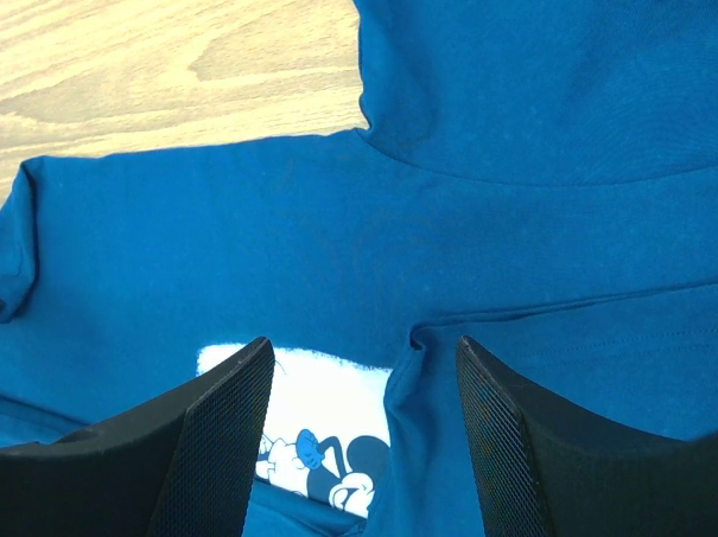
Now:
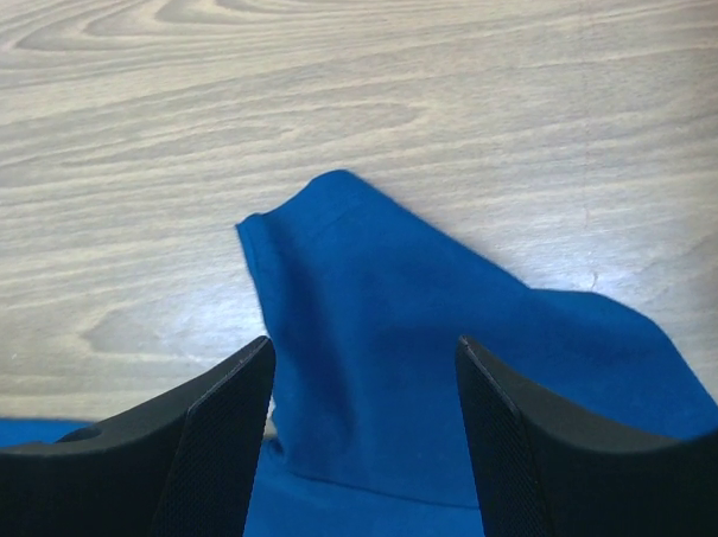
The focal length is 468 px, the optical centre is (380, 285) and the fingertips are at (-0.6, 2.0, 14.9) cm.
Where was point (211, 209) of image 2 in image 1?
out of view
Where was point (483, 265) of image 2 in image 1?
out of view
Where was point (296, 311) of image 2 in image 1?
out of view
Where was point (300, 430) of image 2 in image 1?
[387, 98]
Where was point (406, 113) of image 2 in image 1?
out of view
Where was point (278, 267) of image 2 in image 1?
out of view
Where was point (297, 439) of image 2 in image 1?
[383, 107]
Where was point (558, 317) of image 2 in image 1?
out of view
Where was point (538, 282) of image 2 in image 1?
out of view
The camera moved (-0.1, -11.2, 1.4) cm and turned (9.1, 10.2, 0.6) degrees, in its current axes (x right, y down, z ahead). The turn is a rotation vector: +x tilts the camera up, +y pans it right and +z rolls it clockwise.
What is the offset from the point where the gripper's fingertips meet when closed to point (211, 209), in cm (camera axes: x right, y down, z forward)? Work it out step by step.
In image 1: out of view, so can't triangulate
Depth by eye ~ 24.0 cm
Right of the camera = (x - centre x) * depth / focal length = (211 - 380) * 24.0 / 468 = -8.7 cm
Down from the camera = (y - centre y) * depth / focal length = (209 - 285) * 24.0 / 468 = -3.9 cm
Offset = (right, down, depth) - fingertips = (-8.7, -3.9, 24.0) - (-0.6, 2.0, 14.9) = (-8.1, -5.9, 9.1) cm
Between the fingers? no
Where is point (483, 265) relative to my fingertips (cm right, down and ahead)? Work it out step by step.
In image 1: out of view, so can't triangulate
Depth by eye ~ 20.5 cm
Right of the camera = (x - centre x) * depth / focal length = (483 - 380) * 20.5 / 468 = 4.5 cm
Down from the camera = (y - centre y) * depth / focal length = (265 - 285) * 20.5 / 468 = -0.9 cm
Offset = (right, down, depth) - fingertips = (4.5, -0.9, 20.5) - (-0.6, 2.0, 14.9) = (5.1, -2.9, 5.6) cm
Between the fingers? no
